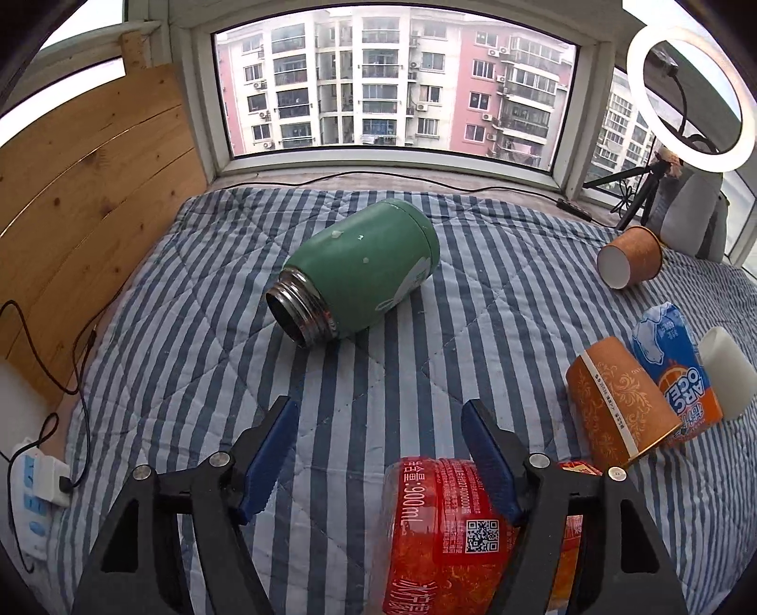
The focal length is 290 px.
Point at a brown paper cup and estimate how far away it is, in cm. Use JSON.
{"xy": [613, 417], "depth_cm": 12.6}
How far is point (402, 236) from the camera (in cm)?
19.7
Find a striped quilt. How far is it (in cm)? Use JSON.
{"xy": [193, 359], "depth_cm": 20.0}
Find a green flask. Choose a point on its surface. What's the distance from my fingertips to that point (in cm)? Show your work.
Where the fingertips would meet: pixel (378, 398), depth ≈ 13.1 cm
Green flask: pixel (364, 263), depth ≈ 18.0 cm
Ahead = object depth − fingertip depth = 18.0 − 13.1 = 4.9 cm
Right of the fingertips ≈ -0.9 cm
Down from the fingertips ≈ -7.1 cm
Straight-line distance = √(ahead² + right² + down²) = √(4.9² + (-0.9)² + (-7.1)²) = 8.7 cm
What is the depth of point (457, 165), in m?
0.445
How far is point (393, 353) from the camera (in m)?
0.212
